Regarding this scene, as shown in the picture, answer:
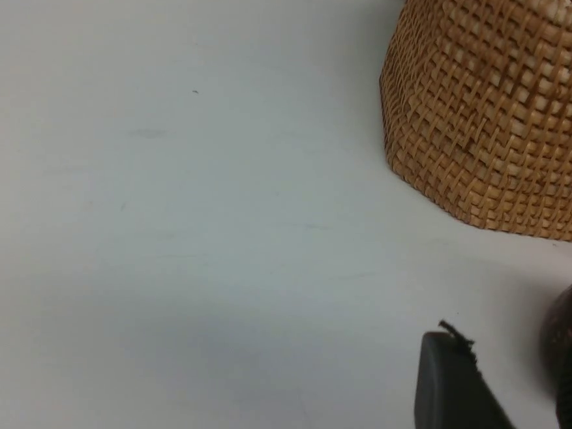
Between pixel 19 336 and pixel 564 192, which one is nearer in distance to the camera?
pixel 19 336

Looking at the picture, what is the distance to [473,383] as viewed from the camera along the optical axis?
91 mm

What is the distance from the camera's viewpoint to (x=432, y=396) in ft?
0.30

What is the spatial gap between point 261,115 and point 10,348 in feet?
0.64

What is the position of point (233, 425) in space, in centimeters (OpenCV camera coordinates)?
(-1.9, 7.5, 20.9)

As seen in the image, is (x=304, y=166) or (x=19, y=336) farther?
(x=304, y=166)

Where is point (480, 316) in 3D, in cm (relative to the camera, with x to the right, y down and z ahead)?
(8.8, 4.6, 26.8)

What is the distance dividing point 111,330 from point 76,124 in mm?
134

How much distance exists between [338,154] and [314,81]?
0.254 ft

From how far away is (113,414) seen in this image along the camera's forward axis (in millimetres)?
203

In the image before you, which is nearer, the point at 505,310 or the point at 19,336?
the point at 19,336

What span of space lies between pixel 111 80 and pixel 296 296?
18.2 cm

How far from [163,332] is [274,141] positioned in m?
0.14

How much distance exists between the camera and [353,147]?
346 millimetres

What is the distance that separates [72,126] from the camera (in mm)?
312

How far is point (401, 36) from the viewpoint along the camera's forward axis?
35.7 centimetres

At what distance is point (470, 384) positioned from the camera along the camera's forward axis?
9.1 centimetres

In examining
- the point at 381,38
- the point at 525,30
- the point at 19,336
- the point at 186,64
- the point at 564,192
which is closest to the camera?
the point at 19,336

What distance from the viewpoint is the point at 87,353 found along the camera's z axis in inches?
8.62

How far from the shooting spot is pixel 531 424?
0.760ft

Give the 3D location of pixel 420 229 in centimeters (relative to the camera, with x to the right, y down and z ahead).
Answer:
(6.9, 0.8, 30.4)

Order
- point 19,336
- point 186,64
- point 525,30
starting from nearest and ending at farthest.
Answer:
point 19,336 < point 525,30 < point 186,64
